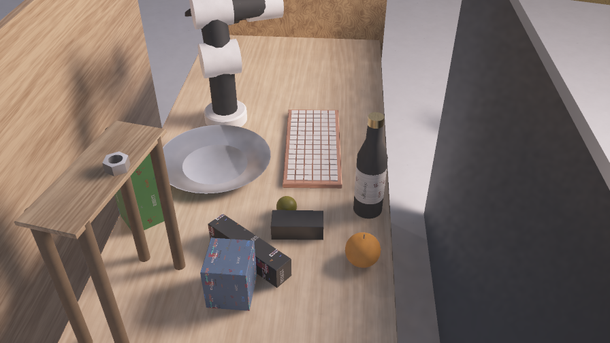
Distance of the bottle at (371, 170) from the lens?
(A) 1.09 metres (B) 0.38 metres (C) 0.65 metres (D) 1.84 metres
A
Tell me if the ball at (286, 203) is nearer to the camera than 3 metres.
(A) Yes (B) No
A
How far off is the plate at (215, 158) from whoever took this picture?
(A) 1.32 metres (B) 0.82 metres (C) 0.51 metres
A
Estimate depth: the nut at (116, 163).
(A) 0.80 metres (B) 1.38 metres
A
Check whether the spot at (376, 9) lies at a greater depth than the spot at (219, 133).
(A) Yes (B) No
A
